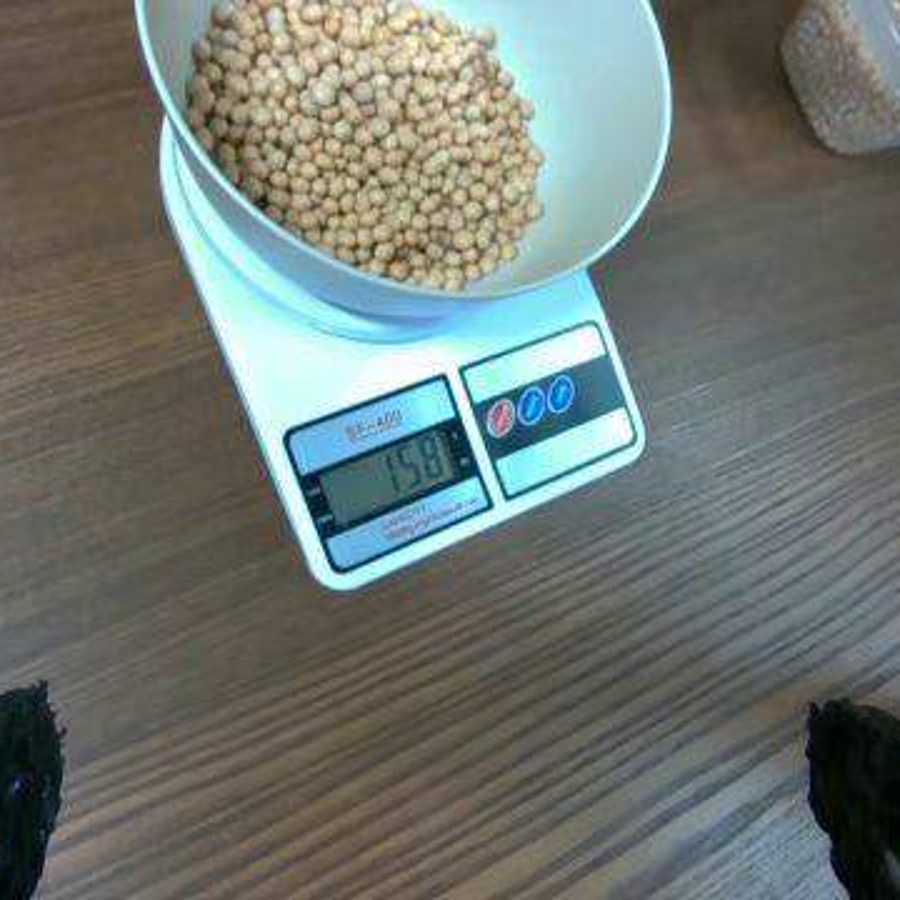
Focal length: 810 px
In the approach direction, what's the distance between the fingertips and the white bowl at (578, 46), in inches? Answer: 10.3 inches
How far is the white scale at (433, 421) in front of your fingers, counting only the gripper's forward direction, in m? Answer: 0.212 meters
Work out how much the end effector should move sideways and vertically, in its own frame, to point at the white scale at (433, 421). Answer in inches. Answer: 0.3 inches to the left and 2.1 inches down
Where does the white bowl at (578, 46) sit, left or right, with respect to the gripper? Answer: right
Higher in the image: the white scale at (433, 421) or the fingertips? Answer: the white scale at (433, 421)
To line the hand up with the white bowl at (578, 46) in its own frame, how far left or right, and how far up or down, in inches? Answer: 1.8 inches to the right and 3.0 inches up
